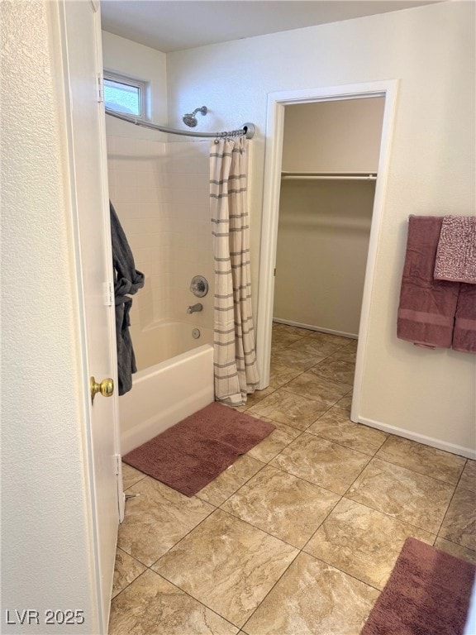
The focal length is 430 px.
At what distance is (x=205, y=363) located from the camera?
288cm

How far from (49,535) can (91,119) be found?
113cm

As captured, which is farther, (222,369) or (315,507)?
(222,369)

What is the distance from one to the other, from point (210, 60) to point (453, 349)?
248cm

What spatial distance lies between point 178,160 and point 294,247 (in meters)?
1.73

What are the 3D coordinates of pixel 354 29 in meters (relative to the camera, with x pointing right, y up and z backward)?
(0.65, 1.62, -2.39)

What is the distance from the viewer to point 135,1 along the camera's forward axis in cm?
227

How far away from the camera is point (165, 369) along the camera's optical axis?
2551 mm

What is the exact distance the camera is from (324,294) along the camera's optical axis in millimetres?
4516

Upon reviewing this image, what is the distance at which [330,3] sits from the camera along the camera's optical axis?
2.19m

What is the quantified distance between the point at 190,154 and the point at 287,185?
152 cm

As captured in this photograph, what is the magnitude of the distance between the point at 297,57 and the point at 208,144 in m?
0.83

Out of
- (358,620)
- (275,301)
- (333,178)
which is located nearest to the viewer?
(358,620)

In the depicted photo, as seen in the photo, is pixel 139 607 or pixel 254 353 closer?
pixel 139 607

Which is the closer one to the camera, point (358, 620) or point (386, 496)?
point (358, 620)

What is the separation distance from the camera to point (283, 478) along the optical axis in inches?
89.7

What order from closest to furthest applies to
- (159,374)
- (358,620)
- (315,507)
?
(358,620) → (315,507) → (159,374)

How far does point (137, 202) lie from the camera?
3.27 meters

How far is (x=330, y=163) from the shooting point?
13.4 ft

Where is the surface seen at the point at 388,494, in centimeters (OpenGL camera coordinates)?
(78, -91, -219)

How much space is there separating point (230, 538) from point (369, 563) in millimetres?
592

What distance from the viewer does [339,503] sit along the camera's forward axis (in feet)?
6.91

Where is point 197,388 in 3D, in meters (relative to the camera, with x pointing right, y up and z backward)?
(-0.27, -0.47, -2.86)
